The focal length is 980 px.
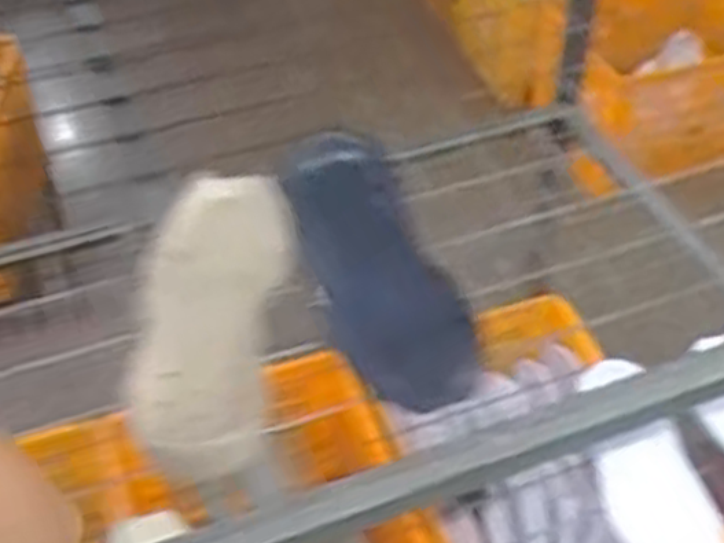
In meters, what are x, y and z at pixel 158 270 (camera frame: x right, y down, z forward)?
(-0.167, -0.001, 0.809)

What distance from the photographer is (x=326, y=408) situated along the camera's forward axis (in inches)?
27.74

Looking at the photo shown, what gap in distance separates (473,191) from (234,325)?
255mm

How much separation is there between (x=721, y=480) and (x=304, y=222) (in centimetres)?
63.8

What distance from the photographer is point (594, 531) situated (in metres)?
1.651

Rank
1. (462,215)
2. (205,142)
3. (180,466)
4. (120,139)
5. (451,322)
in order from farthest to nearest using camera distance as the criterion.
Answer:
(205,142), (120,139), (462,215), (451,322), (180,466)

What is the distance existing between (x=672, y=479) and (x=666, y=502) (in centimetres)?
2.8

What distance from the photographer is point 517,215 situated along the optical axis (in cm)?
88.5

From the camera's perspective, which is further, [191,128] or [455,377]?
[191,128]

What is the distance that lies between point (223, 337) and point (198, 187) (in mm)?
154

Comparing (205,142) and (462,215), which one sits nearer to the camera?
(462,215)

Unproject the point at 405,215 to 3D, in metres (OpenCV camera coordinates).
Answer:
(0.037, -0.048, 0.835)

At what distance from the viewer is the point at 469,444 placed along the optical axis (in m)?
0.685

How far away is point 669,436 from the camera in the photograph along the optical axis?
115.8cm

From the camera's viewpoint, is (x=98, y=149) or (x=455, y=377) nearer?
(x=455, y=377)

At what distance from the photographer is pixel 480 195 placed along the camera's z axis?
875 millimetres

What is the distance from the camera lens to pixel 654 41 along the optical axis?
2654 mm

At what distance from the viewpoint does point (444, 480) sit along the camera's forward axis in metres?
0.677

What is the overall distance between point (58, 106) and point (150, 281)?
0.351 metres

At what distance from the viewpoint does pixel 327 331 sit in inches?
29.17

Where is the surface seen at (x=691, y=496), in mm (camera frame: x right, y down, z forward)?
(388, 265, 1149)

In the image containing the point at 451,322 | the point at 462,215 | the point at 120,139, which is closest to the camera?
the point at 451,322

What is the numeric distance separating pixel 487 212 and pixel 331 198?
5.72 inches
